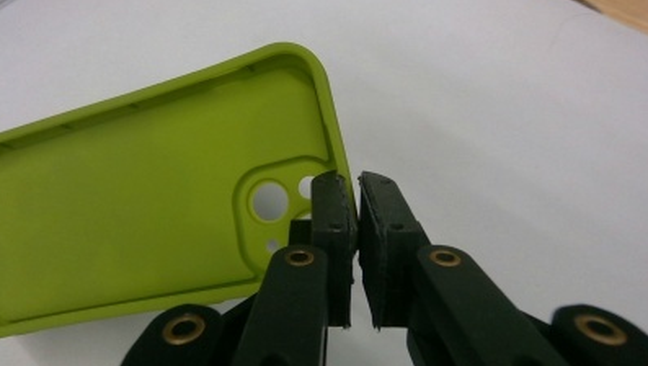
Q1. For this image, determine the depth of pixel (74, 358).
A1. 15.7 centimeters

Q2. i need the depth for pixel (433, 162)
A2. 19.4 centimeters

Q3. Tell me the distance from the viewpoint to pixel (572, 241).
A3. 17.8 centimeters

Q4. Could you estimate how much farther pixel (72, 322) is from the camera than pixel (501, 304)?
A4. 5.3 centimeters

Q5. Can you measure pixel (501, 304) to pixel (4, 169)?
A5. 17.0 centimeters

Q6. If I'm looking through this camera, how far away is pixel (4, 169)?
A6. 13.2 centimeters

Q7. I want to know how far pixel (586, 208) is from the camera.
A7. 18.5 centimeters

